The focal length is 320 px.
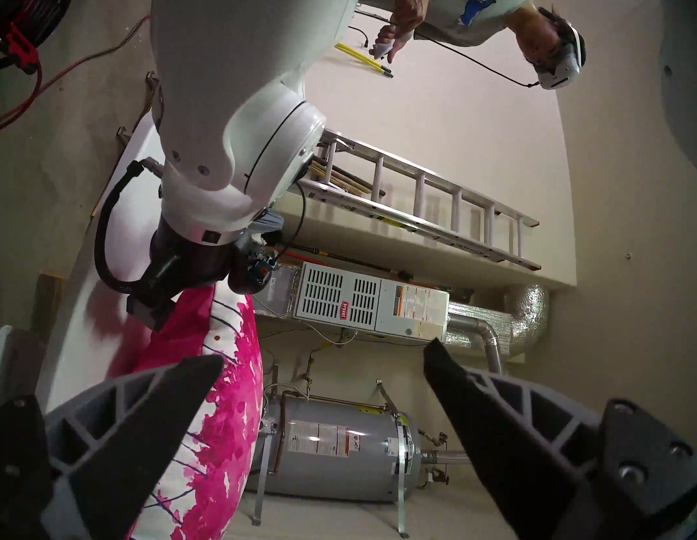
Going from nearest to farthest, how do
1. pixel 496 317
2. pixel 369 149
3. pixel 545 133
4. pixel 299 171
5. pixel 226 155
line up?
pixel 226 155
pixel 299 171
pixel 369 149
pixel 496 317
pixel 545 133

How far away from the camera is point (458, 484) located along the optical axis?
95.92 inches

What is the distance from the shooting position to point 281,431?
1.793 m

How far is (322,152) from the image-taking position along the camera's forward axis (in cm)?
189.8

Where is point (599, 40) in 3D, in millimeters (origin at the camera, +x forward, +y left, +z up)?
(2409, -2380, 2141)

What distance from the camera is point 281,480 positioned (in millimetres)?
1757

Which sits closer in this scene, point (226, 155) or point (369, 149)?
point (226, 155)

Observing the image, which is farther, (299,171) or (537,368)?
(537,368)

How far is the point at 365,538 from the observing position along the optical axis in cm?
153.6

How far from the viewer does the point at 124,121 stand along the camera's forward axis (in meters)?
1.316

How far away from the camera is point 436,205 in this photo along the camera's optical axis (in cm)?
219.2

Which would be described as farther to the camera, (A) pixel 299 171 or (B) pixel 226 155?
(A) pixel 299 171

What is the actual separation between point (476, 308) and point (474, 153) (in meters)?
1.162

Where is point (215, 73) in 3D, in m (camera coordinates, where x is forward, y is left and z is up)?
(0.145, 0.065, 0.099)

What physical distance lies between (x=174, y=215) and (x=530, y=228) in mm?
2662

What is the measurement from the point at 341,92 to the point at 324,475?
253.2 centimetres

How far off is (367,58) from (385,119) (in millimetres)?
554

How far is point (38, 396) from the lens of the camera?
0.647 feet

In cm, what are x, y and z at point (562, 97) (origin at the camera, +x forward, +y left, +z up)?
(290.4, -215.8, 172.7)

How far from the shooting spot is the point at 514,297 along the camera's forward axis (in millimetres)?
2606

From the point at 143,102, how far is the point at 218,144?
5.932 feet

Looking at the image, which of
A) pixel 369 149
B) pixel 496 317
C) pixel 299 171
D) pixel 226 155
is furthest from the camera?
pixel 496 317

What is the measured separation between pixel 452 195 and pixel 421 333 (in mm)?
950
